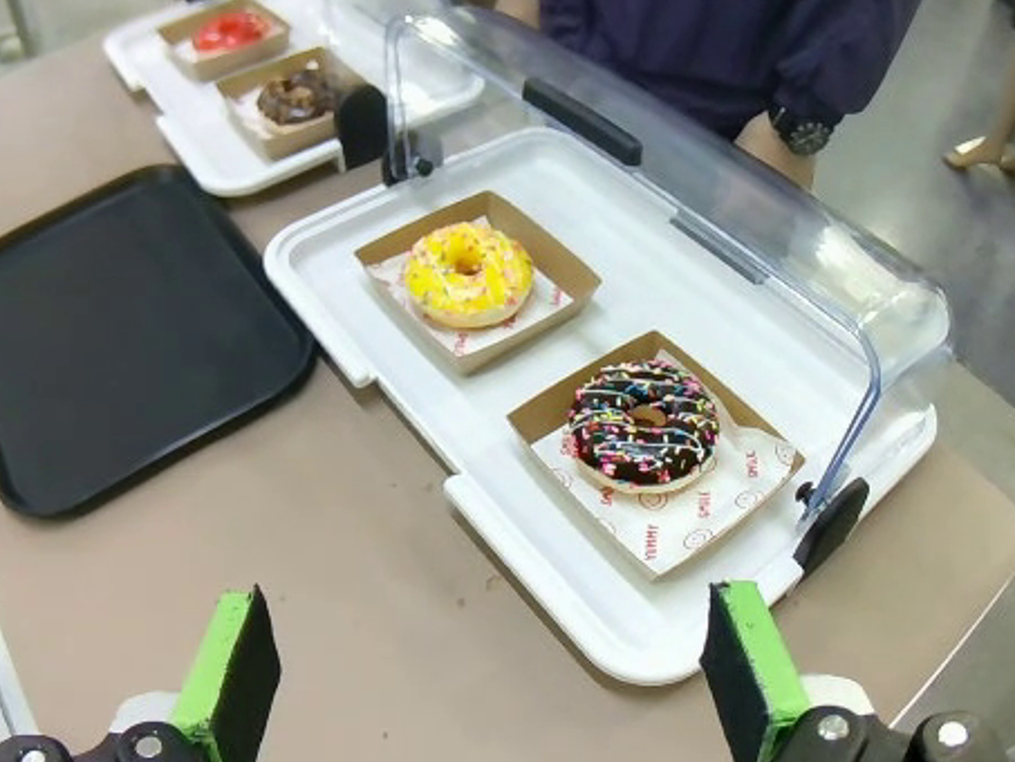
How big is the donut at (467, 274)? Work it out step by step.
Actual size ≈ 9.2 cm
Opposite edges: (404, 275), (532, 275)
Size in the image = 532 − 404 = 128 px
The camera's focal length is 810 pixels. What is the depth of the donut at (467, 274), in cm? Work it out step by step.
Depth = focal length × actual size ÷ size in the image = 810 × 9.2 ÷ 128 = 58.2 cm
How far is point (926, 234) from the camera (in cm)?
207.6
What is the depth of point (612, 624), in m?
0.431
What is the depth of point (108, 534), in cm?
46.0
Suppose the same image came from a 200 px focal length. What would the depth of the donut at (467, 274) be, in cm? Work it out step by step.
Depth = focal length × actual size ÷ size in the image = 200 × 9.2 ÷ 128 = 14.4 cm
